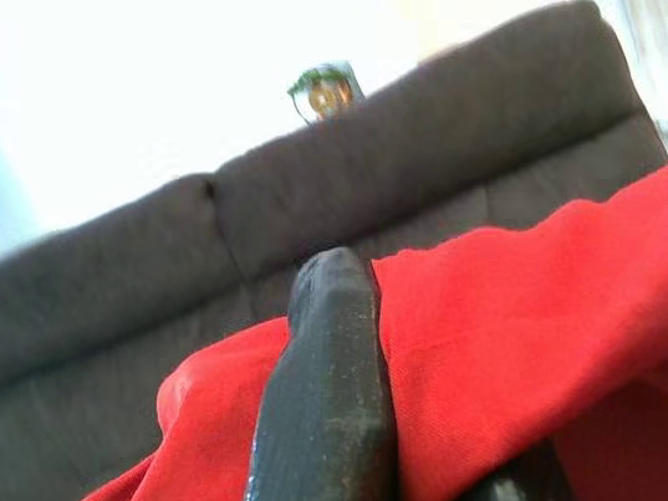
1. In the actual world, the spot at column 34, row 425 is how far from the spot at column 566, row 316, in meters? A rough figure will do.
approx. 1.02 m
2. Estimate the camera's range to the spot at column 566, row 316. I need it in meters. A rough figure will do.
approx. 0.06 m
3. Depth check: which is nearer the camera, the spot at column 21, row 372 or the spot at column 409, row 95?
the spot at column 409, row 95
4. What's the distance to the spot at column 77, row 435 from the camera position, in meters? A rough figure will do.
approx. 0.86 m
